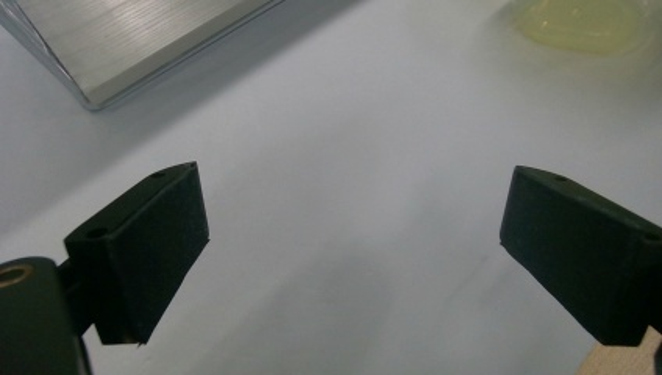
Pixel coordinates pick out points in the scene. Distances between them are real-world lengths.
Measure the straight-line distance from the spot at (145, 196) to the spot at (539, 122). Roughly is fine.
18 centimetres
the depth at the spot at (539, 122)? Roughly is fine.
17 centimetres
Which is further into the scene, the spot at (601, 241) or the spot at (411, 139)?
the spot at (411, 139)
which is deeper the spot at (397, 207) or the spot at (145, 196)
the spot at (397, 207)
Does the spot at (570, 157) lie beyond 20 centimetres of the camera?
no
